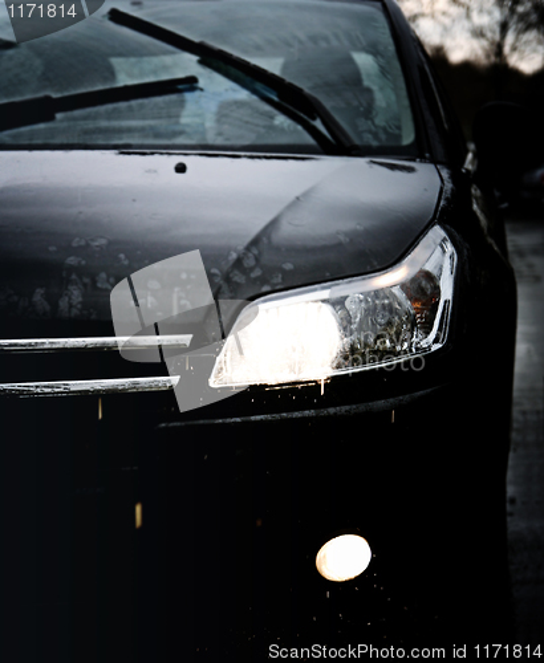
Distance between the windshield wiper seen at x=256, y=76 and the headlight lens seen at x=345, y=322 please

1.12 metres

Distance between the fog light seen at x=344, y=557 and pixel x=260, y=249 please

0.55 metres

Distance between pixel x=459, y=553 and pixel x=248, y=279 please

0.67 metres

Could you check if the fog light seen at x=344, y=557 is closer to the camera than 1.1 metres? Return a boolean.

False

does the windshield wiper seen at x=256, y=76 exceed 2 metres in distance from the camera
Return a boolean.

True

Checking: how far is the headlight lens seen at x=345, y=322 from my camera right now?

2.01 metres

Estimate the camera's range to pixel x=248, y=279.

1.98 metres

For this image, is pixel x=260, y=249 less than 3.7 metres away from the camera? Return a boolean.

True

